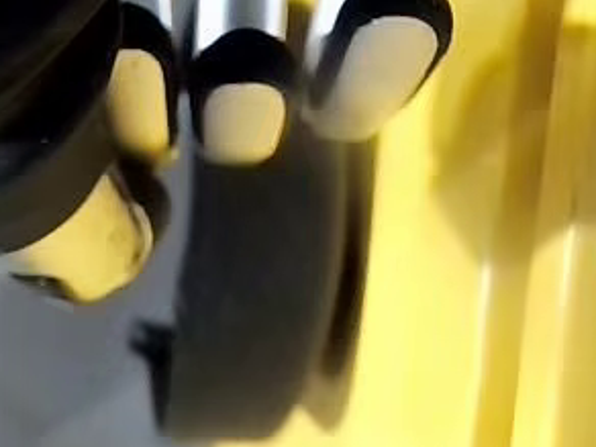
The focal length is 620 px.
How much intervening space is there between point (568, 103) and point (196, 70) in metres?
0.067

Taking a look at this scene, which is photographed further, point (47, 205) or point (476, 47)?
point (476, 47)

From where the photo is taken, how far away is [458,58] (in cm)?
15.8

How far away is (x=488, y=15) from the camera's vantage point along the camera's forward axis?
147 millimetres

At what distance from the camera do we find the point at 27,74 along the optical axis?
59mm

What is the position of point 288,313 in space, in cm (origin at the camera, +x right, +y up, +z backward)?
(-0.3, -2.8, -20.2)

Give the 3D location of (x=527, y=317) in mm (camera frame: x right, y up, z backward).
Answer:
(42, -17, -132)

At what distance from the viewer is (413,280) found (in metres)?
0.174

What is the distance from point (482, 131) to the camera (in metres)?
0.146

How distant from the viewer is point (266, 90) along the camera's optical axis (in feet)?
0.357

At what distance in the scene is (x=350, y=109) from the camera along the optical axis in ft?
0.380

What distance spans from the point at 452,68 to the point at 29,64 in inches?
4.86

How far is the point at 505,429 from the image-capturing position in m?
0.143

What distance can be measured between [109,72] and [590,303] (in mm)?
94

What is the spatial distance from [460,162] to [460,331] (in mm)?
38

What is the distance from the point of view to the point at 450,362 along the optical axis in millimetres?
153

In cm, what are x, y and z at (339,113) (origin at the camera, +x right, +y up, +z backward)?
(0.8, 2.0, -11.7)

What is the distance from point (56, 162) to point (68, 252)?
0.025 metres
